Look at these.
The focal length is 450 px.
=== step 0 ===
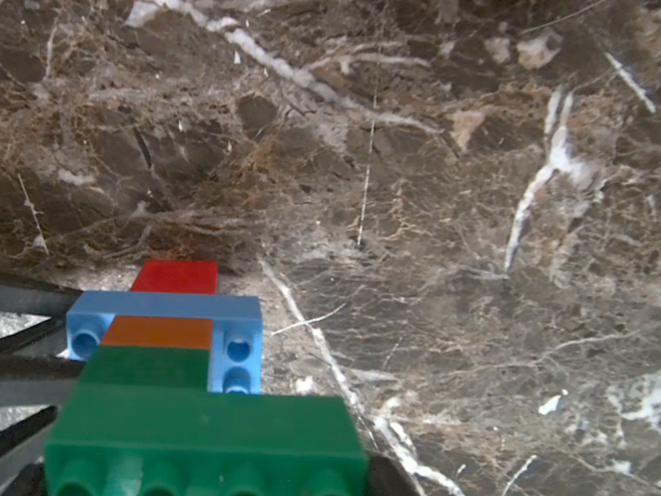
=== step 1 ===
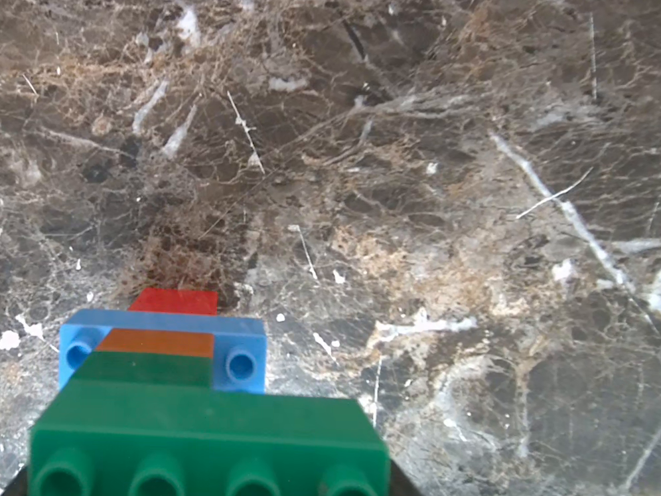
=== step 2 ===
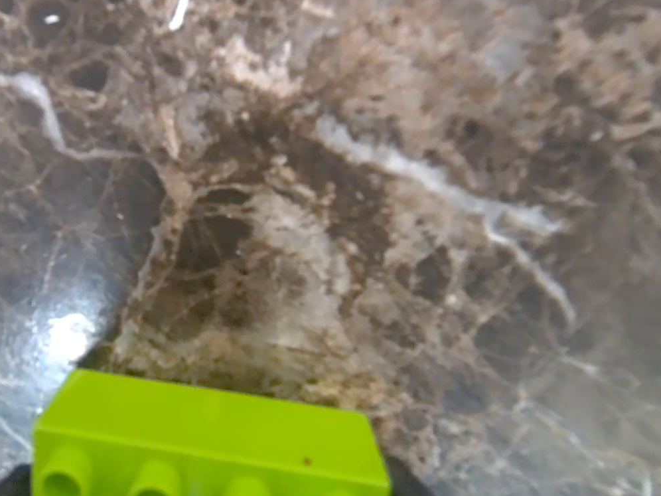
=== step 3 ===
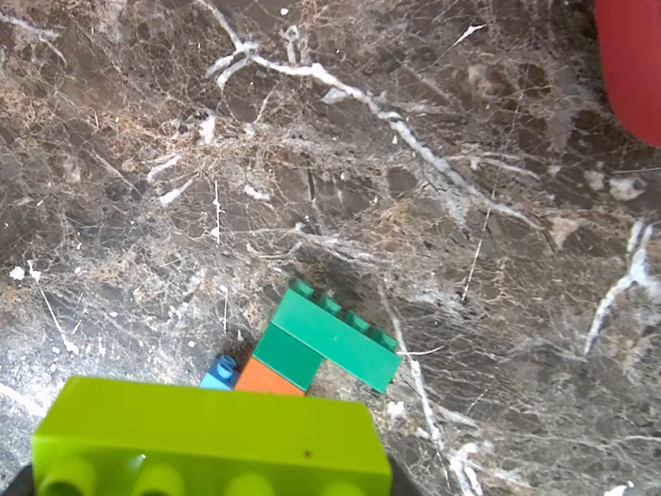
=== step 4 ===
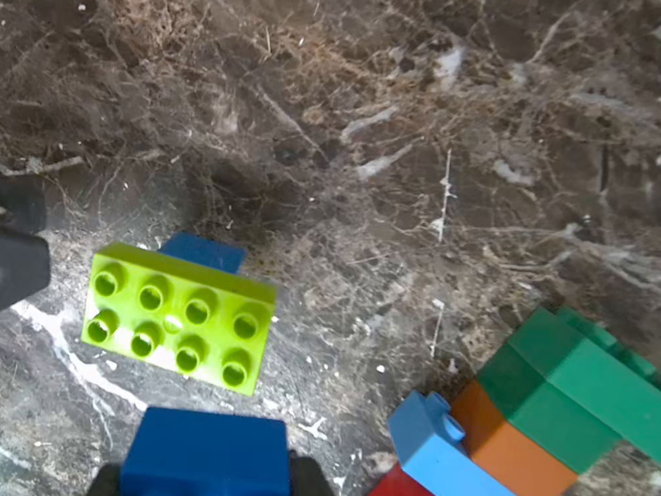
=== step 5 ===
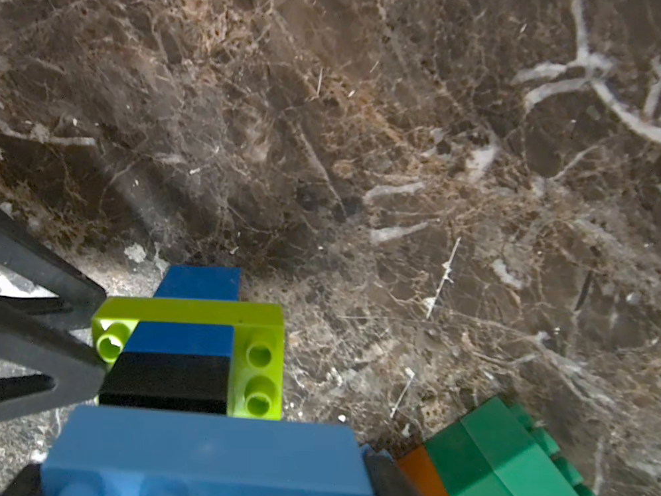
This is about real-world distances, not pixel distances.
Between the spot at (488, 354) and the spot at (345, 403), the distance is 6cm.
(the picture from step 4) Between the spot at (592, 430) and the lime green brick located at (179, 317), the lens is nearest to the lime green brick located at (179, 317).
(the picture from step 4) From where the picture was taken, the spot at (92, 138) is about 18cm away.
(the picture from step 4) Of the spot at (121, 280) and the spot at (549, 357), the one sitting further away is the spot at (549, 357).
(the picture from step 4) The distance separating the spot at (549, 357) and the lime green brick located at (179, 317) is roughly 14cm.
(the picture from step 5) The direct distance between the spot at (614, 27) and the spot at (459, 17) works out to 6cm.
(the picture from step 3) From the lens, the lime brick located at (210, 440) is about 8cm away.
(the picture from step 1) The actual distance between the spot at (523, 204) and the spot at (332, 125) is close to 9cm.
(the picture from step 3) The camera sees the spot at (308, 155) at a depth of 26cm.
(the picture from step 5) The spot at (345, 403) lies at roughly 22cm from the camera.
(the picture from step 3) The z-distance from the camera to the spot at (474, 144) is 28cm.
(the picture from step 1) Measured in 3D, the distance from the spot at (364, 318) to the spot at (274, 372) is 4cm.
